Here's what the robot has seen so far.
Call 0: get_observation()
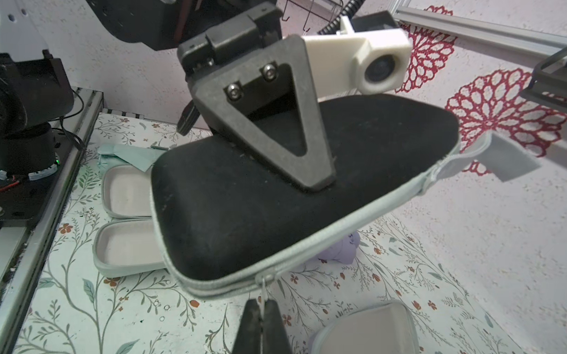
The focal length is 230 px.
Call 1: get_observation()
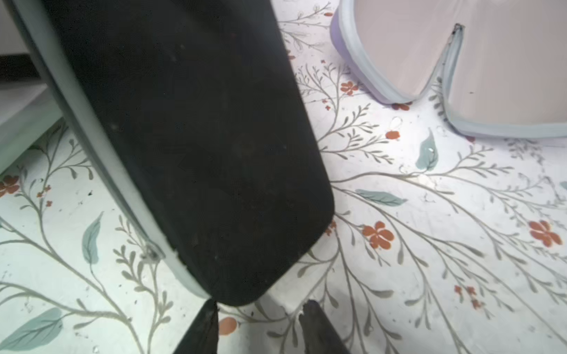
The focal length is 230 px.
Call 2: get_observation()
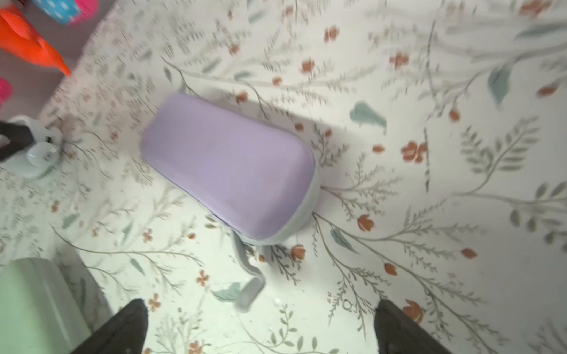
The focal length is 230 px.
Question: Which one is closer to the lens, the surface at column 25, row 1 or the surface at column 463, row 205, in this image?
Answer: The surface at column 463, row 205.

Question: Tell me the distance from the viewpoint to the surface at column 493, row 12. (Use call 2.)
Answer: 20.4 centimetres.

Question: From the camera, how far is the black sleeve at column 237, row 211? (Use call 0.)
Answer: 9.6 centimetres.

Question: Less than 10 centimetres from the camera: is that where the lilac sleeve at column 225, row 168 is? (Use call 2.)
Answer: Nope.

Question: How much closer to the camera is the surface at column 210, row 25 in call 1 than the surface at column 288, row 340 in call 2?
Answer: 8.1 centimetres.

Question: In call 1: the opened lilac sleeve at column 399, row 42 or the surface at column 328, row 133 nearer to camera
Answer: The surface at column 328, row 133.

